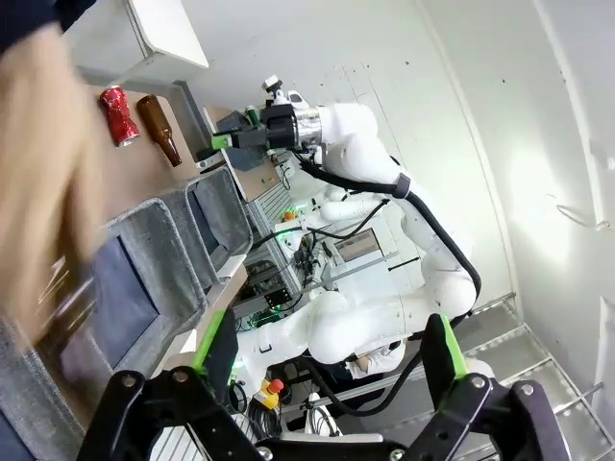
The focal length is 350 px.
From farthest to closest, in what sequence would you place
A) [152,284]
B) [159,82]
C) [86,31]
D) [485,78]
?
[159,82] → [485,78] → [86,31] → [152,284]

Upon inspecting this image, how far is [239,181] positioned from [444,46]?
2346 mm

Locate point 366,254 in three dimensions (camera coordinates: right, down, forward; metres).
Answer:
(0.383, 0.125, 2.229)

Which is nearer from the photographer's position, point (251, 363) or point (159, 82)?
point (251, 363)

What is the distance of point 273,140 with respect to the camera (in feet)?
2.223

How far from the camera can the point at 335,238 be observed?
2.300 m

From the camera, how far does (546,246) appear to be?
7.672ft

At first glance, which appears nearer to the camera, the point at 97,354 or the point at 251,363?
the point at 97,354

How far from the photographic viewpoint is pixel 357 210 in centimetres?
198.3

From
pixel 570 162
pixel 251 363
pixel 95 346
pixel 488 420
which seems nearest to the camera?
pixel 488 420

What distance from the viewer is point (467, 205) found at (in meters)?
3.156

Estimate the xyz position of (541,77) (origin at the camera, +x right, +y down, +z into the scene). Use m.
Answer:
(1.436, -0.972, 1.633)

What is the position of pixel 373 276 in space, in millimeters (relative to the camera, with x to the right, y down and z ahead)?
(403, 247, 2095)

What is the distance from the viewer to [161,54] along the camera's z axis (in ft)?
3.462

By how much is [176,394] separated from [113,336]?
0.468 m

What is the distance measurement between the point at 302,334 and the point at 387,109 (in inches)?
107.71

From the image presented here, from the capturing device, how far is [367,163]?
62.0cm

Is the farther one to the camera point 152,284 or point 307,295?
point 307,295

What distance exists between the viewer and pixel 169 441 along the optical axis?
62.3 cm

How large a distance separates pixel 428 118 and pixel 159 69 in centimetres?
245.4

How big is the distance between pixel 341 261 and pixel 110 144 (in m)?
1.812

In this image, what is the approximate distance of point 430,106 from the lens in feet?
9.795

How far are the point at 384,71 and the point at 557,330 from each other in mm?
2858
